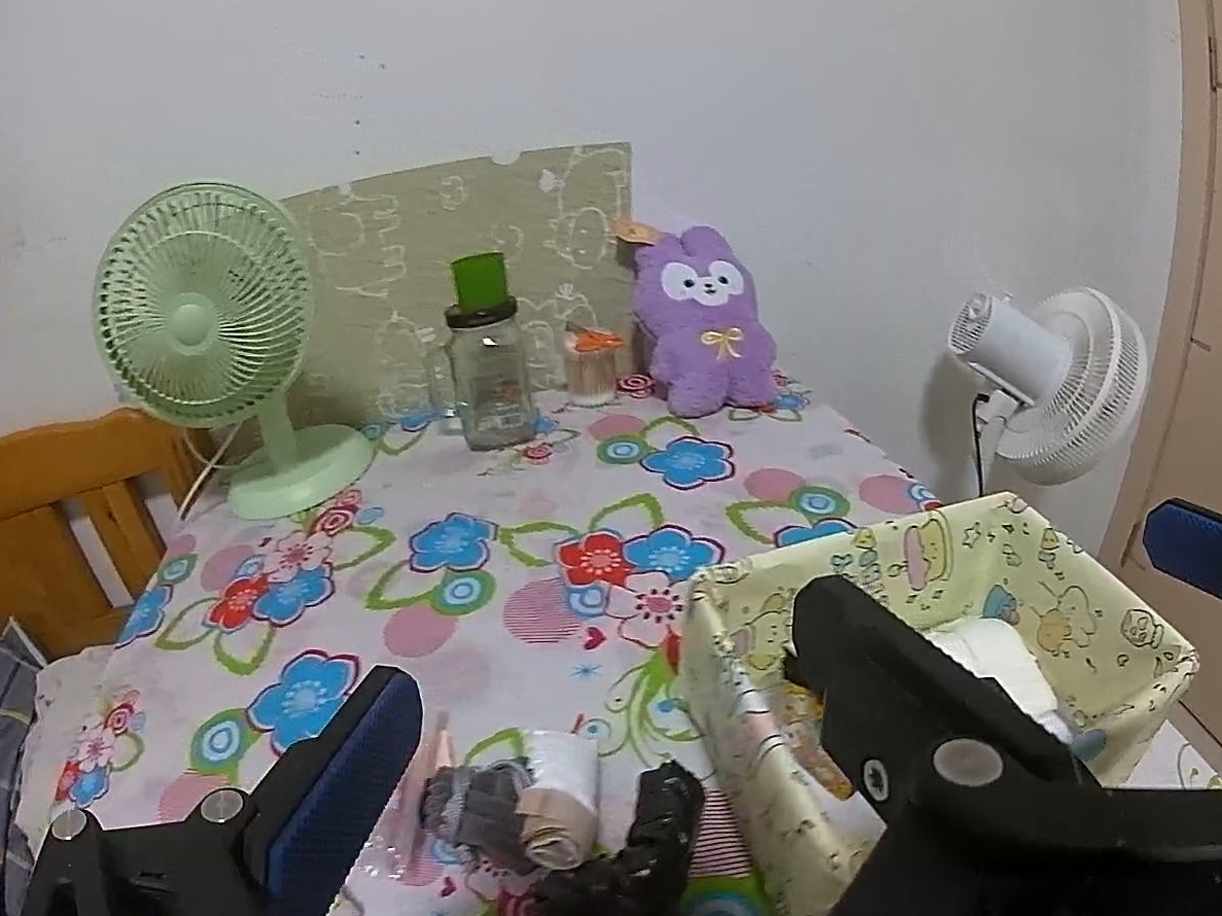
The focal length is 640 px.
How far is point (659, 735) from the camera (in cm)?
31.9
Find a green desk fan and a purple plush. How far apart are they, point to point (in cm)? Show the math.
Green desk fan: pixel (201, 281), depth: about 36.5 cm
Purple plush: pixel (693, 294), depth: about 63.7 cm
Difference in the image plane: about 38.4 cm
Depth difference = 63.7 - 36.5 = 27.2 cm
Total distance = sqrt(difference in the image plane^2 + depth difference^2) = sqrt(38.4^2 + 27.2^2) = 47.1 cm
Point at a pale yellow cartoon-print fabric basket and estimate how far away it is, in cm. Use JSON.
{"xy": [1116, 666], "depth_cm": 24.7}
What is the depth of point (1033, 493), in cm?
112.3
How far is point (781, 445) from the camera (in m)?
0.589
